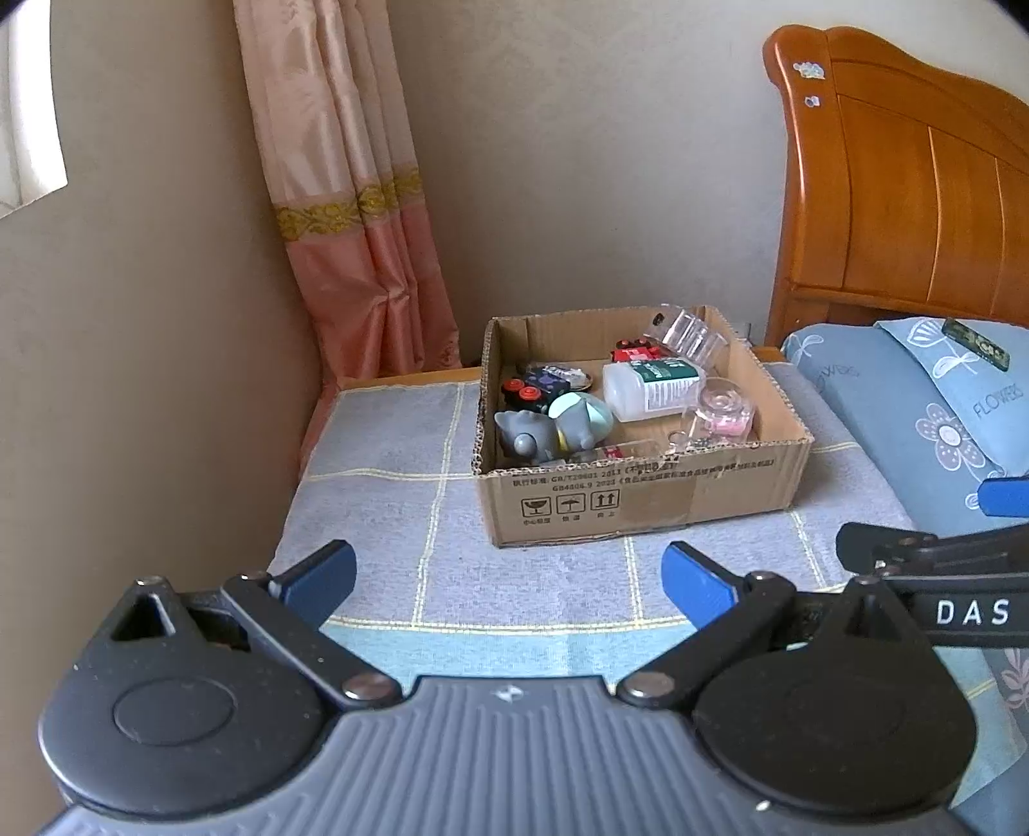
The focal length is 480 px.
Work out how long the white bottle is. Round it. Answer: 9 cm.
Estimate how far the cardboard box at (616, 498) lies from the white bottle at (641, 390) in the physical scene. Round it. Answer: 12 cm.
